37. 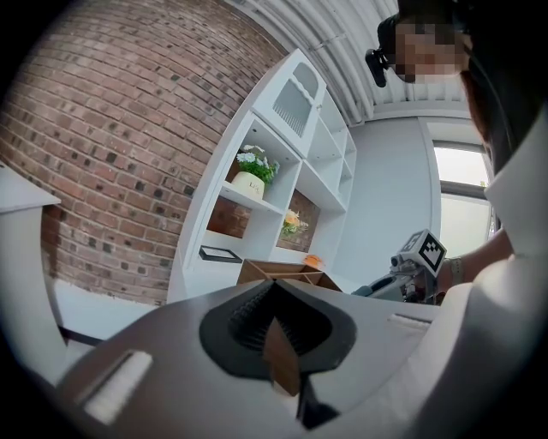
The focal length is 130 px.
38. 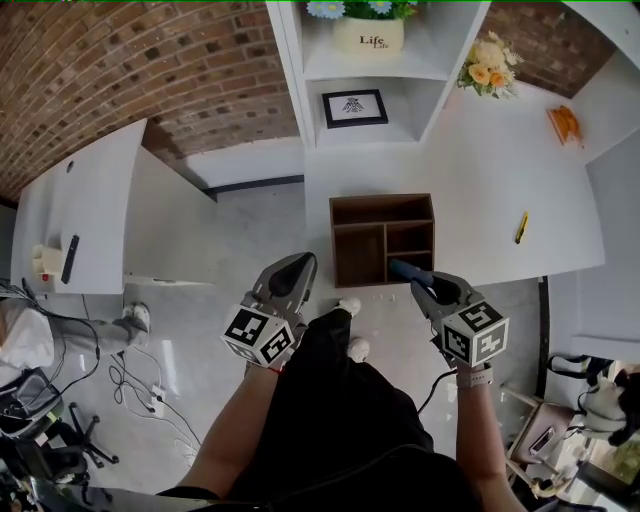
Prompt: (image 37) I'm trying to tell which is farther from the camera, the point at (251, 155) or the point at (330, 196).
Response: The point at (330, 196)

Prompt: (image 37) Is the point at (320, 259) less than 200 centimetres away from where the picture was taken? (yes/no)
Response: Yes

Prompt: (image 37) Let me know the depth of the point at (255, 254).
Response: 54.2 centimetres

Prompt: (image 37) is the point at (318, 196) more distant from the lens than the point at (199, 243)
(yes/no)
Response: Yes

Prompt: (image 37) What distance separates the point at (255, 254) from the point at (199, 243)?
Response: 27.5 centimetres

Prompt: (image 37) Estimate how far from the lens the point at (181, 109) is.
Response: 42.1 centimetres

